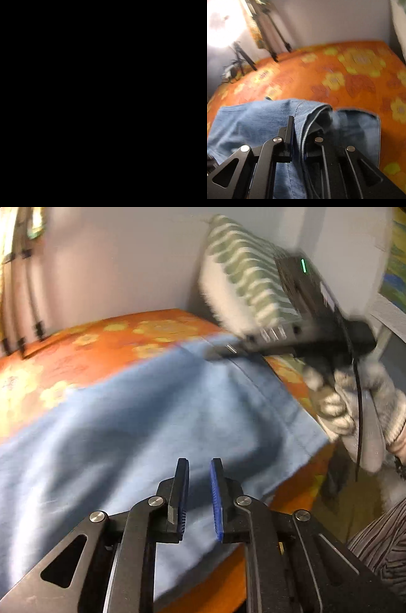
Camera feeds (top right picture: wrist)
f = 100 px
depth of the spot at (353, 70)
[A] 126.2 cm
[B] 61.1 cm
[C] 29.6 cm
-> [C]
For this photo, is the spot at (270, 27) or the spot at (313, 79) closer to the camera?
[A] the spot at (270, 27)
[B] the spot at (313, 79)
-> [B]
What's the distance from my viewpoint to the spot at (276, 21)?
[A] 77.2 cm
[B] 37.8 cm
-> [B]
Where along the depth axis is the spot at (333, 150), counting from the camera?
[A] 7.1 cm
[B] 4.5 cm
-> [A]
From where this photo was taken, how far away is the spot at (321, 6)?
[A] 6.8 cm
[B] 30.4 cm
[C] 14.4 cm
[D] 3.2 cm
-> [B]
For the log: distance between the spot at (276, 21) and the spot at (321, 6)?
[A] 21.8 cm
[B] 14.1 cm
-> [A]
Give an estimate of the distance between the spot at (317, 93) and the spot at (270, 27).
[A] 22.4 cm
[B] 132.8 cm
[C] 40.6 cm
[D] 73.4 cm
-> [C]
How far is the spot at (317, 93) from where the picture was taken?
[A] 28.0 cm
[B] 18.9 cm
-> [A]
